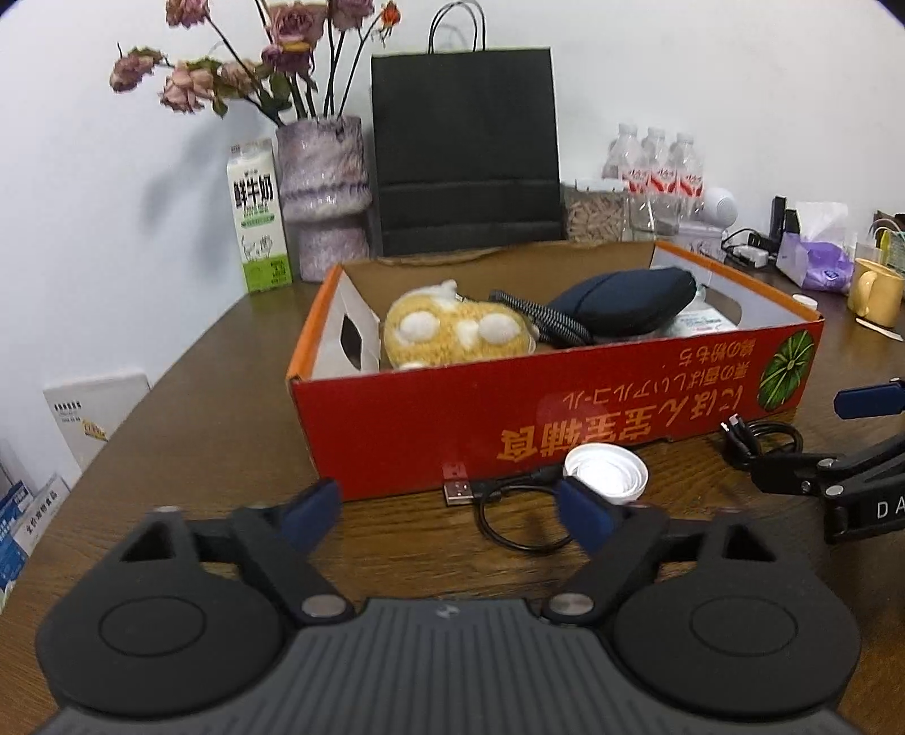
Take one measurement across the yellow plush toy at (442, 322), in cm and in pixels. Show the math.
Actual size ≈ 9.0 cm
Edge pixels: (384, 330), (518, 313)
Apparent size = √((518 - 384)² + (330 - 313)²) = 135 px
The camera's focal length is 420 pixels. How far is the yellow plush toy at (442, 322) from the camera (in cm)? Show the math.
Distance from the camera = focal length × actual size / apparent size = 420 × 9.0 / 135 = 28.0 cm
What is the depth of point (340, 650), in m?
0.05
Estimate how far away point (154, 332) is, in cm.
71.2
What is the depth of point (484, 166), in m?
0.53
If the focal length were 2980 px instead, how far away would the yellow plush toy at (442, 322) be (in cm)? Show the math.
Distance from the camera = focal length × actual size / apparent size = 2980 × 9.0 / 135 = 198.7 cm
